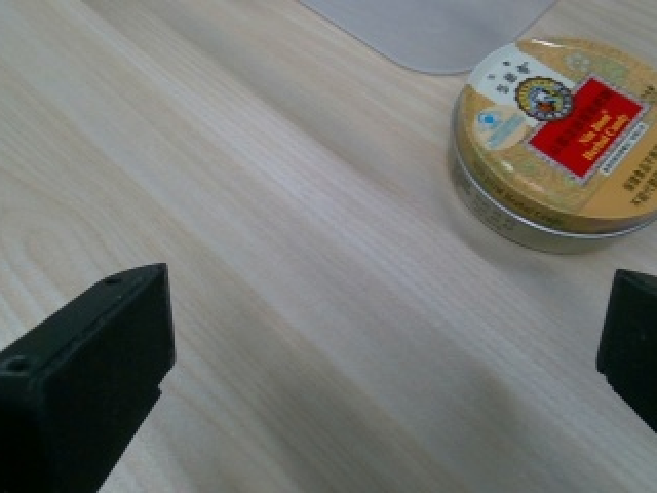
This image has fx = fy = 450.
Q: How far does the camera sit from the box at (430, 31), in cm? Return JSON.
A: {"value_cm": 18.0}
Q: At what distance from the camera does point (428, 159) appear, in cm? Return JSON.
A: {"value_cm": 15.4}
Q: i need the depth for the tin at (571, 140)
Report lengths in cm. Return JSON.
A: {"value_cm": 12.7}
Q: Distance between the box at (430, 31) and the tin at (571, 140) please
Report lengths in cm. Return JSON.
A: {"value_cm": 8.3}
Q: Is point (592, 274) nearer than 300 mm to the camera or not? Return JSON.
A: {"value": true}
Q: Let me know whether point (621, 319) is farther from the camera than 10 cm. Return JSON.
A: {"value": false}
